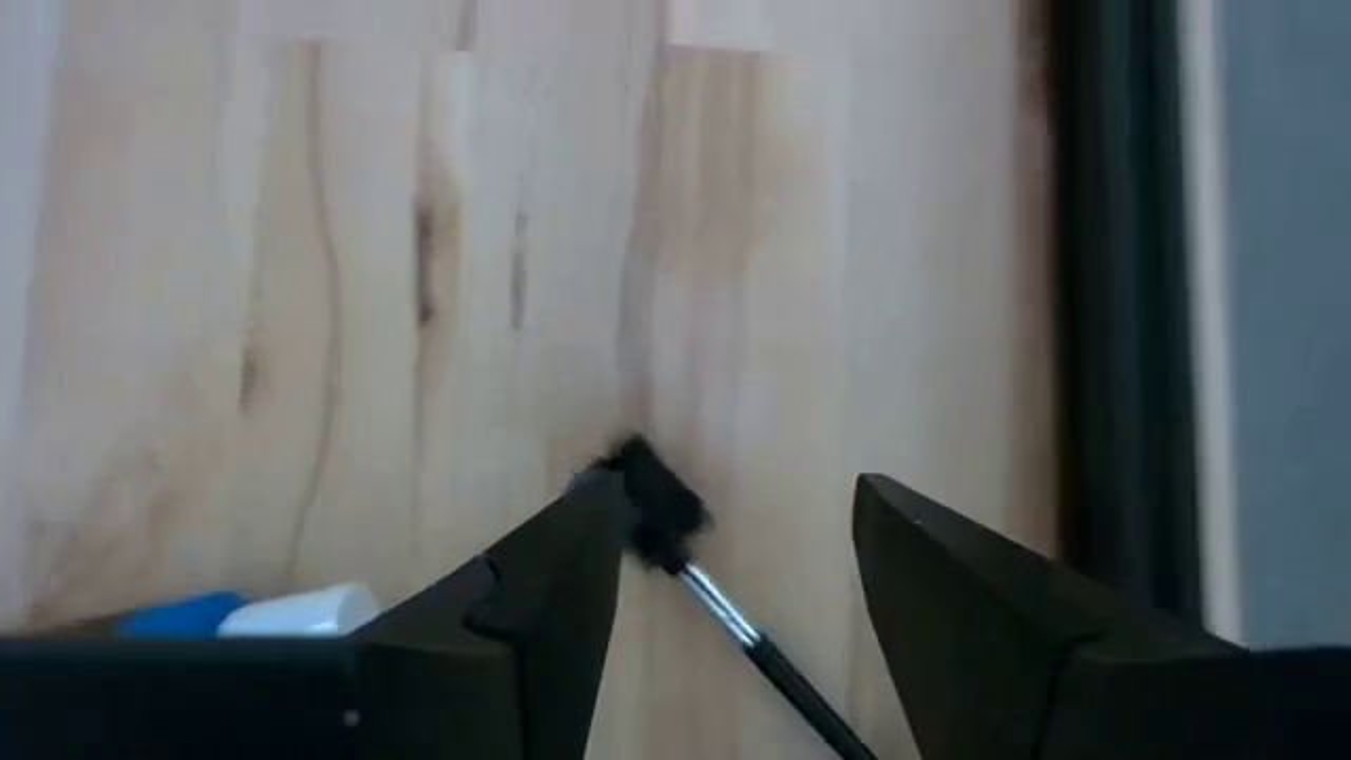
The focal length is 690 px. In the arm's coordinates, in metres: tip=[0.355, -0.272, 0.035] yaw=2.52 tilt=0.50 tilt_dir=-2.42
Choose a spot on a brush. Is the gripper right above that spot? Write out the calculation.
Brush: at (668, 505)
Spot straight below the gripper: (700, 490)
Gap right in the image ≈ -0.007 m
Gap up in the image ≈ -0.004 m
Image right, in the arm's axes = (cos(yaw), sin(yaw)) = (cos(2.52), sin(2.52)) = (-0.813, 0.582)
Image up, in the arm's axes = (-sin(yaw), cos(yaw)) = (-0.582, -0.813)
Move = gap right · image right + gap up · image up = -0.007 · (-0.813, 0.582) + (-0.004) · (-0.582, -0.813) = (0.008, -0.001) m
New position = tip + move = (0.355, -0.272) + (0.008, -0.001) = (0.363, -0.273) m
Distance to move = √(0.008² + (-0.001)²) = 0.008 m
Lined up (within 0.02 m)? 0.008 < 0.02, so yes
